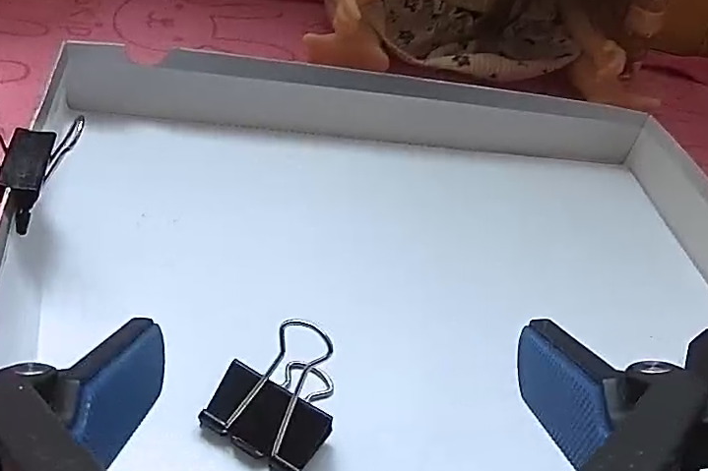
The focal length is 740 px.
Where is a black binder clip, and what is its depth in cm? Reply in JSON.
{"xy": [277, 424], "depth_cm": 19.2}
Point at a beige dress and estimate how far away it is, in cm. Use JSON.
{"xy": [429, 11], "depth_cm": 43.8}
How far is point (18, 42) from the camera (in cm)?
35.9
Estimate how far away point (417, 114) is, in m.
0.348
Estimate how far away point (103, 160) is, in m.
0.287
